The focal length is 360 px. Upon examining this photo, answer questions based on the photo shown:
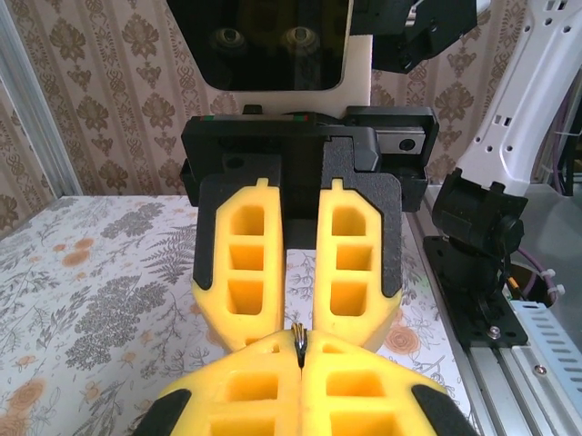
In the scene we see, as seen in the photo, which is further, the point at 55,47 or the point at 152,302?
the point at 55,47

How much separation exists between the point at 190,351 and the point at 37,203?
22.80 inches

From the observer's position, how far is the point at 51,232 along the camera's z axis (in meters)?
0.63

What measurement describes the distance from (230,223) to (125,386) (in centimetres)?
33.6

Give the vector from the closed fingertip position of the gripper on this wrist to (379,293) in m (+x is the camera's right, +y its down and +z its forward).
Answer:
(0.023, -0.013, 0.009)

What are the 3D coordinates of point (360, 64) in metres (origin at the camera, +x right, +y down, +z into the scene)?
(0.022, -0.052, 0.119)

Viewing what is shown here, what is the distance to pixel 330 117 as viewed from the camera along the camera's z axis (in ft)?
0.46

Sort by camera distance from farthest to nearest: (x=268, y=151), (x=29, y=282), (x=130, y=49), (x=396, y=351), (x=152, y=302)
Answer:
1. (x=130, y=49)
2. (x=29, y=282)
3. (x=152, y=302)
4. (x=396, y=351)
5. (x=268, y=151)

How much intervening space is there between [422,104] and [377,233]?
60.9cm

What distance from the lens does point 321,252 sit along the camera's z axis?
10.7 cm

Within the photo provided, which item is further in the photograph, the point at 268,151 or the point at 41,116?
the point at 41,116

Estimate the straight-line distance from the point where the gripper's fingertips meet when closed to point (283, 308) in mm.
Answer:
18

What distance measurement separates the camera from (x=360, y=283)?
104 mm

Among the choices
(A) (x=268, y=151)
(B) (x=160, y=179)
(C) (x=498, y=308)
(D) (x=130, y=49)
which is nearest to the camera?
(A) (x=268, y=151)

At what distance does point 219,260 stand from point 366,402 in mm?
62

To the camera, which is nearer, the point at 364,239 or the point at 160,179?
the point at 364,239

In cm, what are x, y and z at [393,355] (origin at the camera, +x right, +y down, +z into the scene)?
(10.6, 14.6, 37.5)

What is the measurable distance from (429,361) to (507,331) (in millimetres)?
96

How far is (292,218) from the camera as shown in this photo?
6.19 inches

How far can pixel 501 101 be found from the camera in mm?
347

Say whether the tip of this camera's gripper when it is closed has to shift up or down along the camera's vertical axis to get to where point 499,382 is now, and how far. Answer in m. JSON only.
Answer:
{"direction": "down", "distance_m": 0.127}

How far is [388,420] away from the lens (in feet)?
0.19

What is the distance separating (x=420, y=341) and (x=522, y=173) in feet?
0.67

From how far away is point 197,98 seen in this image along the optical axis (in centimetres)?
67.6

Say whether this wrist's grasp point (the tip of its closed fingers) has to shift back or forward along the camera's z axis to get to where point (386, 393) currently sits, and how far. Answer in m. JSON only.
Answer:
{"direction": "back", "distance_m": 0.031}

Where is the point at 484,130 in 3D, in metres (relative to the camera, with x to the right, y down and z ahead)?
(0.199, -0.092, 0.368)

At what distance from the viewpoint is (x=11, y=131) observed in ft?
2.23
